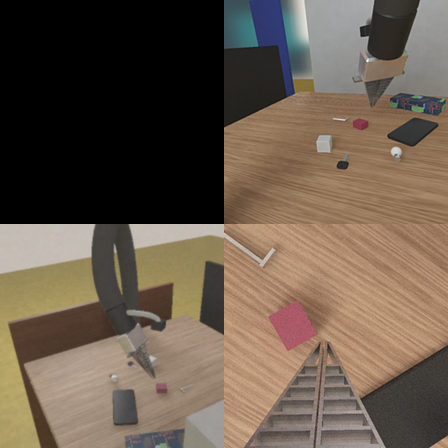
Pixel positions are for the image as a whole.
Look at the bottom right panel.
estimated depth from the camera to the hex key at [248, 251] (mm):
221
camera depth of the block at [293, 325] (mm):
211
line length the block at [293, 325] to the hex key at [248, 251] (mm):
76
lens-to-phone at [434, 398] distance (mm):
228
